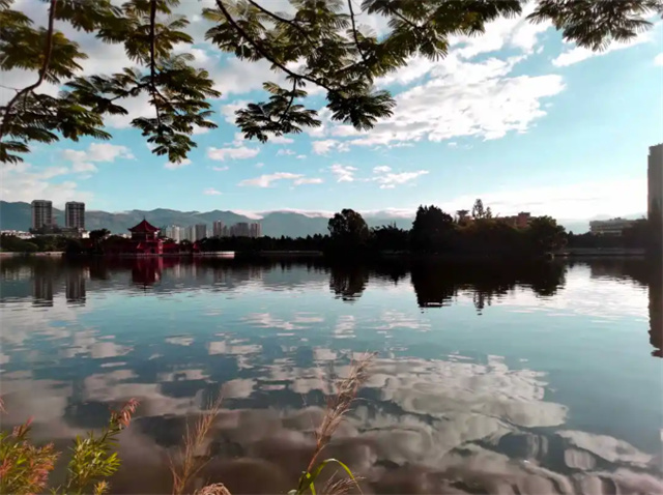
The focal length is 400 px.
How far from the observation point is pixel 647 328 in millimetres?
13117

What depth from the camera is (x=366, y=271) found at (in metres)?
44.3

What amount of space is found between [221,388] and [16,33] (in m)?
6.22

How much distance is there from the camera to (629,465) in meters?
4.98

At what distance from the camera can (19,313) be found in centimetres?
1620

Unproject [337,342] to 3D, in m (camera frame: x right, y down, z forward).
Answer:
(0.16, 2.74, 11.56)

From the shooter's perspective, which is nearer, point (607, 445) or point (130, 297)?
point (607, 445)

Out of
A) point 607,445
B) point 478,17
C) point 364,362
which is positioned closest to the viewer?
point 364,362

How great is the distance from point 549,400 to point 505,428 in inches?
64.4

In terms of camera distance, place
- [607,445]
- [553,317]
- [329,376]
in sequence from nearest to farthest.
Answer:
[607,445]
[329,376]
[553,317]

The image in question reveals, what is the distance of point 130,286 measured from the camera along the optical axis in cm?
2752

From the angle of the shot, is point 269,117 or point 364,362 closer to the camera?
point 364,362

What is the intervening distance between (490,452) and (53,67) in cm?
675

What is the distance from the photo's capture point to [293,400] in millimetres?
7082

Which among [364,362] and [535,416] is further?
[535,416]

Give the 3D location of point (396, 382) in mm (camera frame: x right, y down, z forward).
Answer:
(1289, 2691, 7977)

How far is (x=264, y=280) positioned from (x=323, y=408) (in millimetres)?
26226

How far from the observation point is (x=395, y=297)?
837 inches

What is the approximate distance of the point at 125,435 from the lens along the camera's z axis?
5676 millimetres

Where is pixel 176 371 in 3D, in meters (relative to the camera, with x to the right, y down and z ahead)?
(-3.39, 2.71, 8.77)

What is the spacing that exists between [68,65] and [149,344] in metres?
8.87

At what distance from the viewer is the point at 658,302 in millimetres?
18469

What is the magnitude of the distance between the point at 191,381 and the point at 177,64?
232 inches
